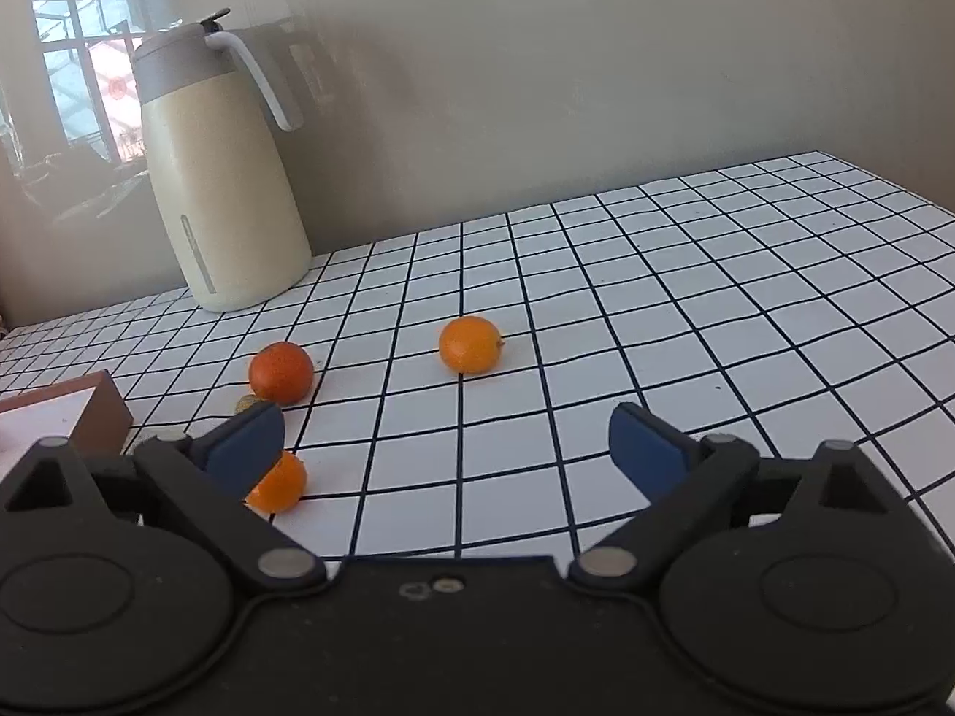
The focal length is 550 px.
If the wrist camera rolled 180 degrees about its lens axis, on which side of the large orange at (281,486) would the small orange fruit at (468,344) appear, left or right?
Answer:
Left.
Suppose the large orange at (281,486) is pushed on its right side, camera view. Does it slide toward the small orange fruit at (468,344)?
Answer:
No.
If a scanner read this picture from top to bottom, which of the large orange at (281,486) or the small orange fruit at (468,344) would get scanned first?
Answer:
The small orange fruit.
